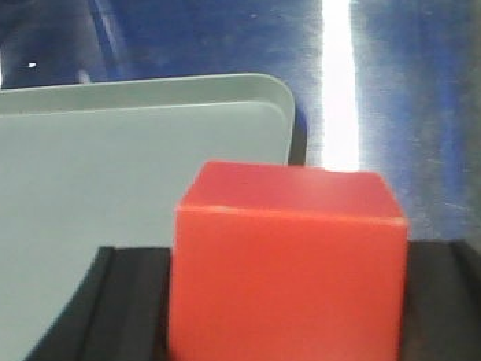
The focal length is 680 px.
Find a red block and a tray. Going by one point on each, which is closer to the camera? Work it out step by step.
Red block: pixel (288, 262), depth ≈ 9.7 cm
Tray: pixel (14, 180), depth ≈ 41.9 cm
Comparison: 9.7 < 41.9
Answer: red block
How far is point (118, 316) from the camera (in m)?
0.09
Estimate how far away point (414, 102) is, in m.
0.39
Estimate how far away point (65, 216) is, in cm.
38.9
